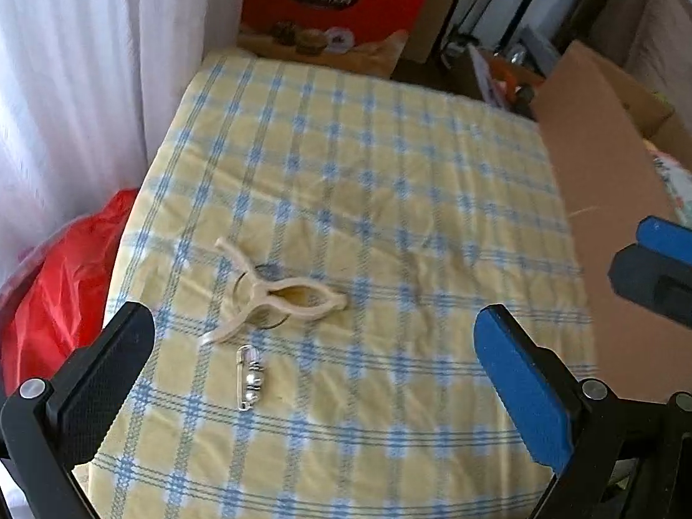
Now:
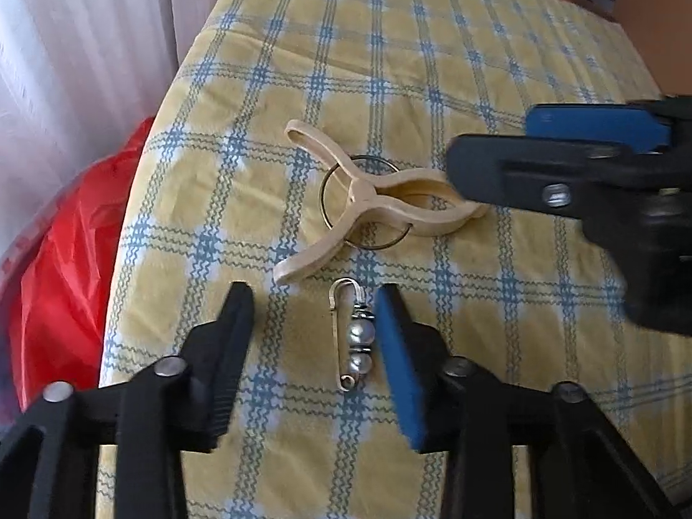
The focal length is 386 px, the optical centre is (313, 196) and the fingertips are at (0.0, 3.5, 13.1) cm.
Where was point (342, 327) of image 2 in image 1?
[243, 374]
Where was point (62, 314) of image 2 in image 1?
[49, 343]
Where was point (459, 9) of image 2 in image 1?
[370, 126]
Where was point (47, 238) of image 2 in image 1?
[37, 282]
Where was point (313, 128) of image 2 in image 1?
[234, 243]
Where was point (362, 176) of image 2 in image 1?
[260, 281]
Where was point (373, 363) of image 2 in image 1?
[261, 396]
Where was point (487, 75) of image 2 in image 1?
[374, 194]
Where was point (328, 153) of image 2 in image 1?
[241, 262]
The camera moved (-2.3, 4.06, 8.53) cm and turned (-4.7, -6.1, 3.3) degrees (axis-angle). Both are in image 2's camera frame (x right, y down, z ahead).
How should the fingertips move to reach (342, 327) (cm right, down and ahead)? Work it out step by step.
Match in image 1: (243, 374)
Lens distortion: too large to triangulate
Estimated depth ~ 12.5 cm
Right of the camera ~ 1.0 cm
Down from the camera ~ 4.4 cm
From the fingertips = (right, down, depth) - fingertips = (1.0, 4.4, 12.5) - (0.0, 3.5, 13.1) = (1.0, 0.9, -0.6) cm
Would closing now pinch that exact spot? yes
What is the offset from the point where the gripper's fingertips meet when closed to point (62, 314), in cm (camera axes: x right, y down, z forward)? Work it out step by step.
Match in image 1: (49, 343)
Lens distortion: too large to triangulate
Estimated depth ~ 22.9 cm
Right of the camera ~ -18.4 cm
Down from the camera ~ 8.6 cm
From the fingertips = (right, down, depth) - fingertips = (-18.4, 8.6, 22.9) - (0.0, 3.5, 13.1) = (-18.4, 5.1, 9.8) cm
Would closing now pinch that exact spot? no
